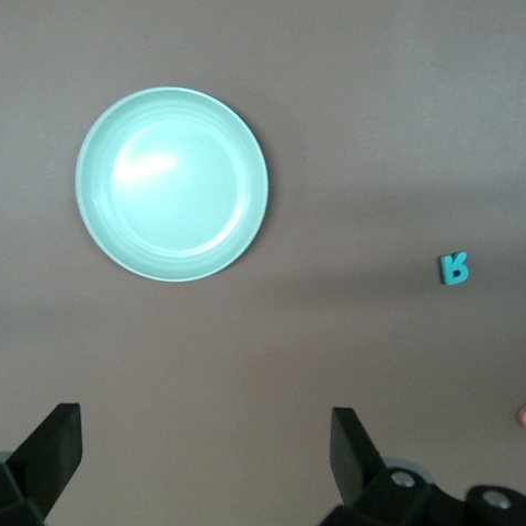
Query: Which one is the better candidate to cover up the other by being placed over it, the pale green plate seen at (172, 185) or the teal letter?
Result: The pale green plate
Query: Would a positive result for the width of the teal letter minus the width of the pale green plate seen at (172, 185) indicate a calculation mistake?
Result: Yes
